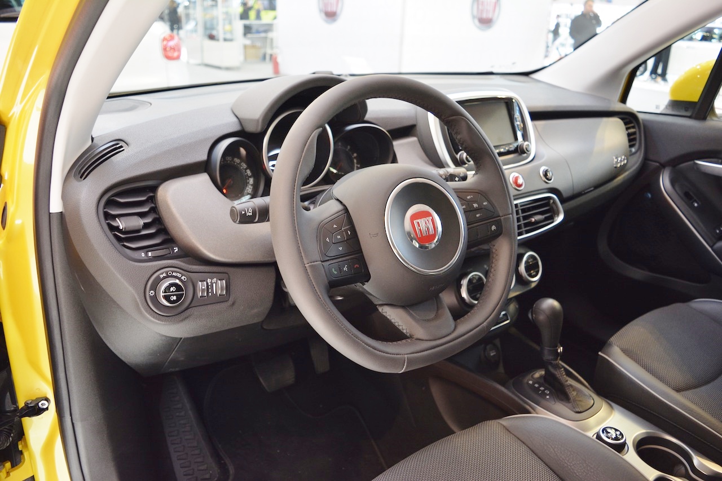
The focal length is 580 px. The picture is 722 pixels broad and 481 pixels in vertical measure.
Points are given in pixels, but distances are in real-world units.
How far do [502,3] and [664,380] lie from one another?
18.9 feet

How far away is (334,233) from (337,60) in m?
5.85

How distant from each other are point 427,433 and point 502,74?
62.9 inches

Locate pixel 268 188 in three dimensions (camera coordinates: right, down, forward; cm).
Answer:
(-22, -13, 141)

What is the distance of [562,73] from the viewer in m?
2.47

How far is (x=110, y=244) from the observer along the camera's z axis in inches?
45.5

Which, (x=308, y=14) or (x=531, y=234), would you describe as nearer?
(x=531, y=234)

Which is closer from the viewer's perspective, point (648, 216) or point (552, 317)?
point (552, 317)

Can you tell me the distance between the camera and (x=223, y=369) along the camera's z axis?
203cm

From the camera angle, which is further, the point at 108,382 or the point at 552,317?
the point at 552,317

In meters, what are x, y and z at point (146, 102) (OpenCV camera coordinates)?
(-0.60, -0.38, 1.62)

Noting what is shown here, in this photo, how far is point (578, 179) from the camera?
200 centimetres

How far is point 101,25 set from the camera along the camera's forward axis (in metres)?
1.01

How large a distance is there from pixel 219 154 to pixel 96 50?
0.33 meters

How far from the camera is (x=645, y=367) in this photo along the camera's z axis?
5.01ft

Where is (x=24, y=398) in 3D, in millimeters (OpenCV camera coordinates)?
(-740, 347, 1279)

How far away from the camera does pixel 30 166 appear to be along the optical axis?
1129 millimetres

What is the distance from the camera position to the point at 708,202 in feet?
7.03

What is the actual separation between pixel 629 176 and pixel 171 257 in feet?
5.77

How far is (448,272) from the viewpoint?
109cm

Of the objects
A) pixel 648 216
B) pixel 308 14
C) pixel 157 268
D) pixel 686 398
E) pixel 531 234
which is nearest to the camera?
pixel 157 268

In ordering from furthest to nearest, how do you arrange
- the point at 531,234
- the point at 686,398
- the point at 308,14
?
the point at 308,14 → the point at 531,234 → the point at 686,398

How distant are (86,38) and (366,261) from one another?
0.63 meters
